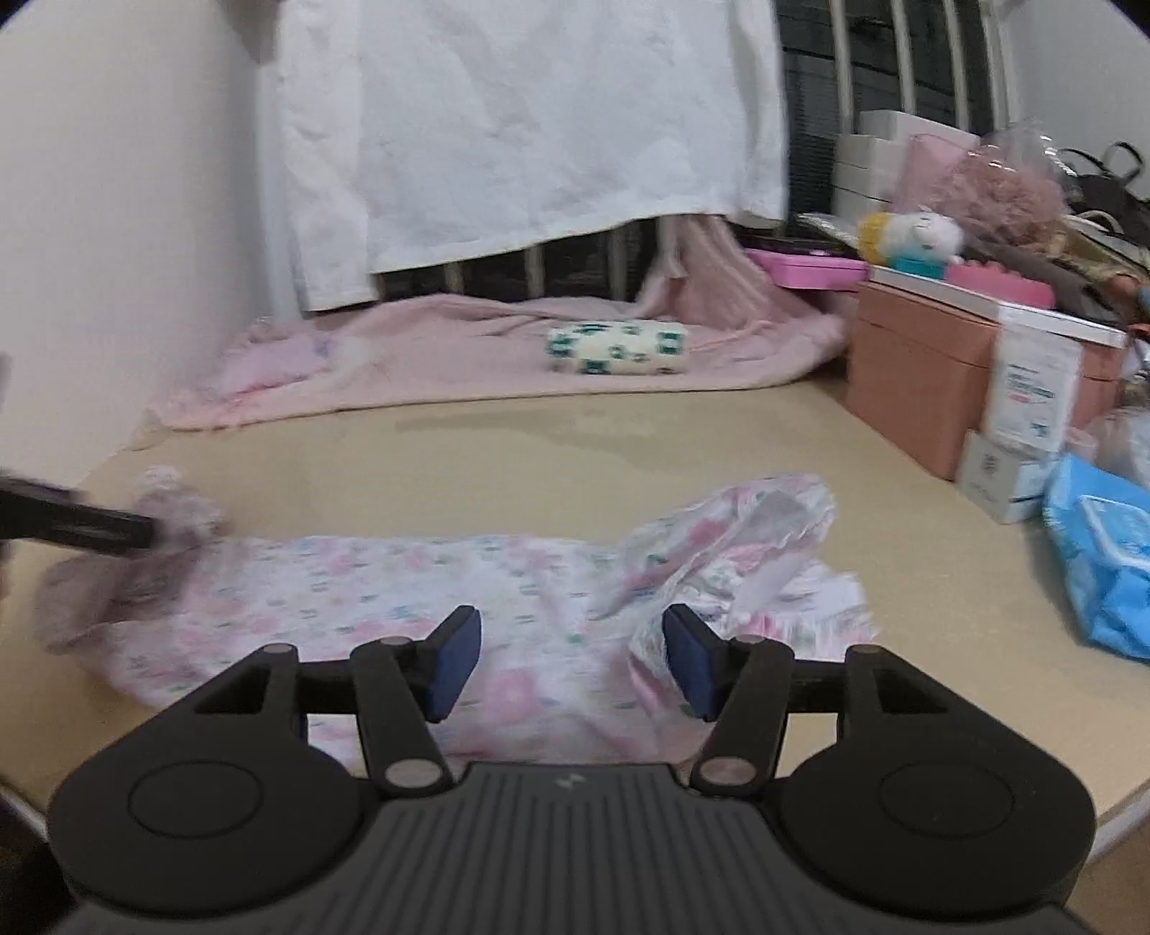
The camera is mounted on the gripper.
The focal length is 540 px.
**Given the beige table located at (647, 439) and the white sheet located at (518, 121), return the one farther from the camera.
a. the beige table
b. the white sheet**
b

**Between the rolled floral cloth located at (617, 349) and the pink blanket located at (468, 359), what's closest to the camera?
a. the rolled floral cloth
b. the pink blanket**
a

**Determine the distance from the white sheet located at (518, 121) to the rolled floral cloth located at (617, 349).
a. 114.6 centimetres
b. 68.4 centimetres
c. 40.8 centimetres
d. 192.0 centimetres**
c

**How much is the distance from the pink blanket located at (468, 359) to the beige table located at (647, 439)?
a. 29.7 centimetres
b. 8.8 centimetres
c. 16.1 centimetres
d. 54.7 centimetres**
a

